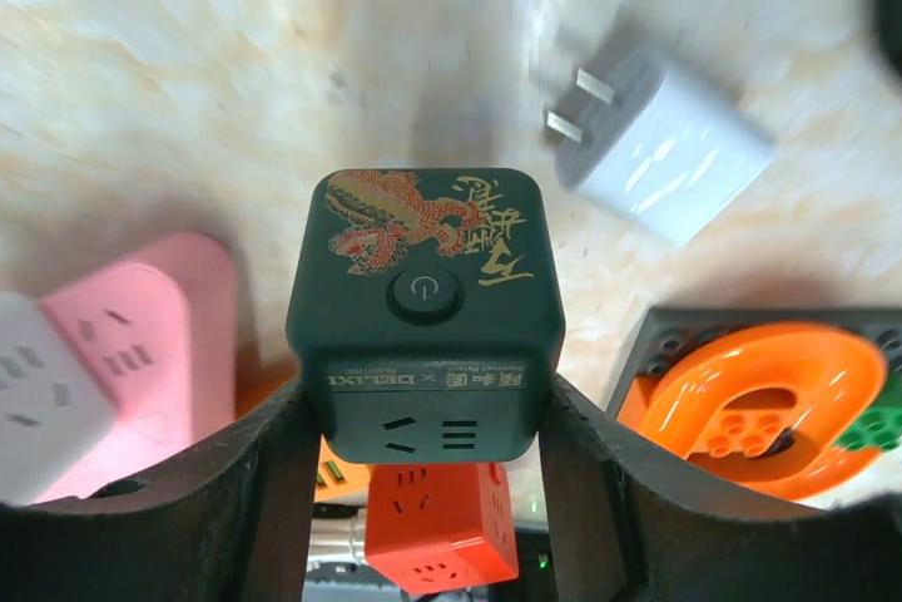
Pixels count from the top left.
> Leave the rightmost of the two items and take the other. Which one gets taken, the dark green cube socket or the white charger?
the dark green cube socket
> Would pushing the dark green cube socket to the left, as seen from the camera, move it toward the white charger?
no
